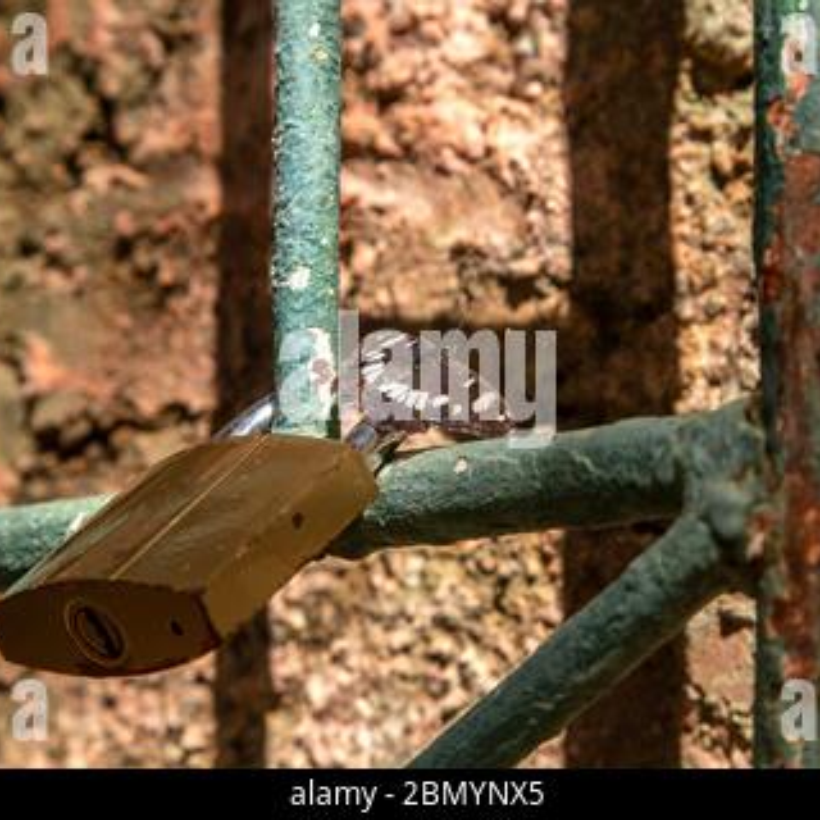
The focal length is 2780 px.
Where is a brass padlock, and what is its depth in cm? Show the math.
Pixel: (193, 544)
Endpoints: (8, 657), (470, 375)
Span in pixels = sqrt((470 - 8)^2 + (657 - 375)^2) = 541 px
Physical span ≈ 8.6 cm
Distance = focal length * physical span / span in pixels = 2780 * 8.6 / 541 = 44.2 cm
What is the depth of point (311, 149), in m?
0.498
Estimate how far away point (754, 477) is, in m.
0.425
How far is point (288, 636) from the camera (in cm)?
60.7
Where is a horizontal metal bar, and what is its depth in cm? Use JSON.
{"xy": [403, 498], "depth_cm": 46.7}
